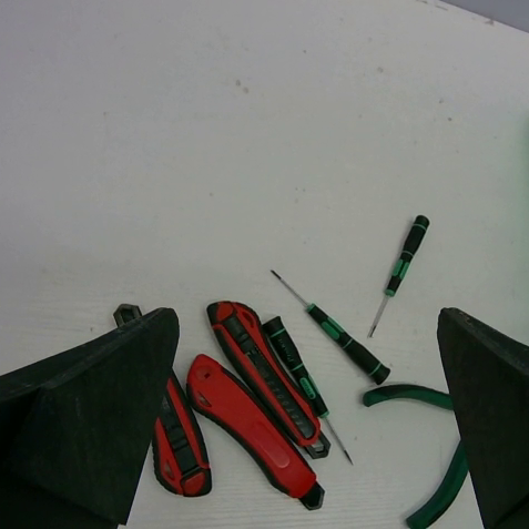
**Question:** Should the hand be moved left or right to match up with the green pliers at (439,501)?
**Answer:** right

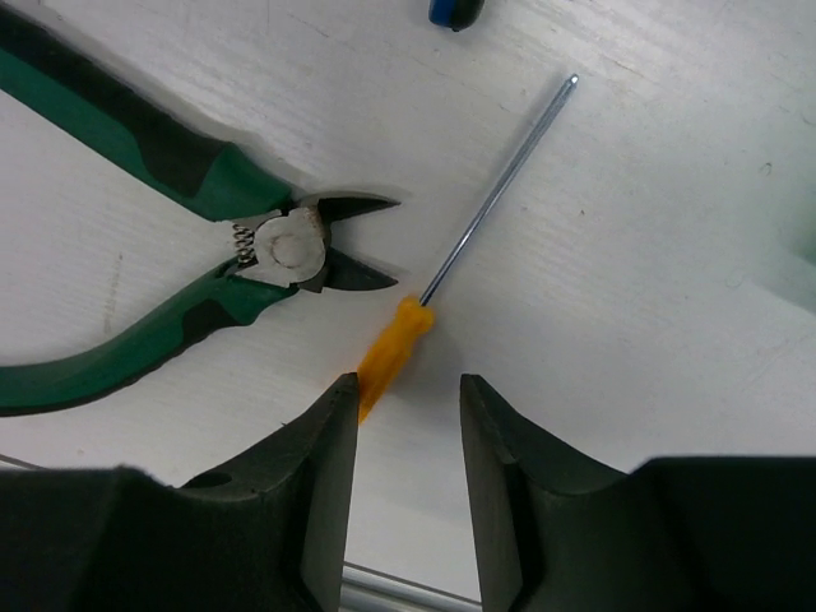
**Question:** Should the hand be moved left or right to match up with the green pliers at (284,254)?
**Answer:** left

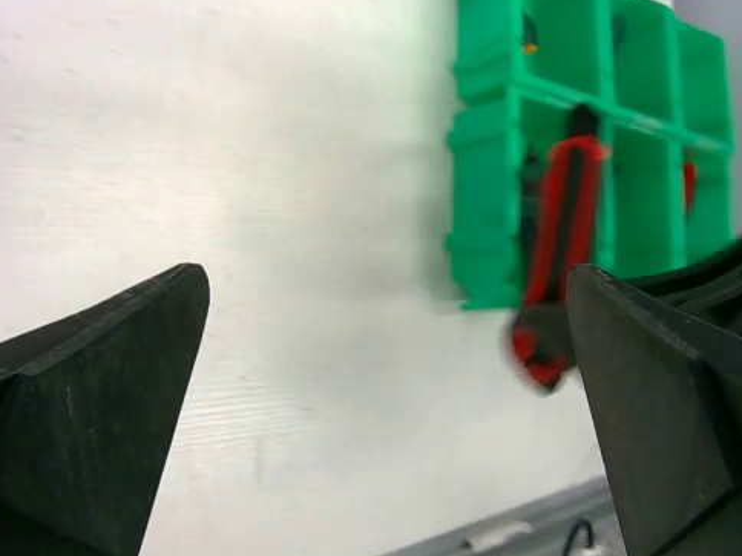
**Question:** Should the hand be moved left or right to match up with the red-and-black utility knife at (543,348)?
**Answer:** right

